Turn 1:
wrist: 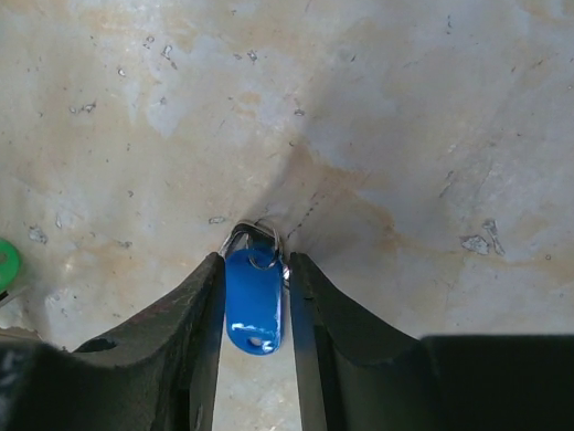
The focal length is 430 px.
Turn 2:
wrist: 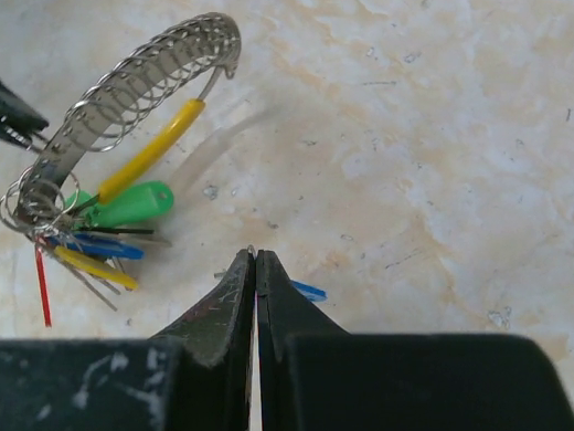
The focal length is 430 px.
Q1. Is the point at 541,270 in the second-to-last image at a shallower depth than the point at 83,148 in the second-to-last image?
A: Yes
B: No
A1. A

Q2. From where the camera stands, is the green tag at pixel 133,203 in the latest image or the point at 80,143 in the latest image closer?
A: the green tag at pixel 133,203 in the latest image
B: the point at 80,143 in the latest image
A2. B

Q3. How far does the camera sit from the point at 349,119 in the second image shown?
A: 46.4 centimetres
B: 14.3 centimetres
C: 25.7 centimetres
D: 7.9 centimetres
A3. C

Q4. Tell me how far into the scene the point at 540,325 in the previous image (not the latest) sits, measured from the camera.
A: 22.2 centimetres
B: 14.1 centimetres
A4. B

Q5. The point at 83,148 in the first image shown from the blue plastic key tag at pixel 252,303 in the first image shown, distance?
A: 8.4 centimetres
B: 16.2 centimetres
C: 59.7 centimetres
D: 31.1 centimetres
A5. A

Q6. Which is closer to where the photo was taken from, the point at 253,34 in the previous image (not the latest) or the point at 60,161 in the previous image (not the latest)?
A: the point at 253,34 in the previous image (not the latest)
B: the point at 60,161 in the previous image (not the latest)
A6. A

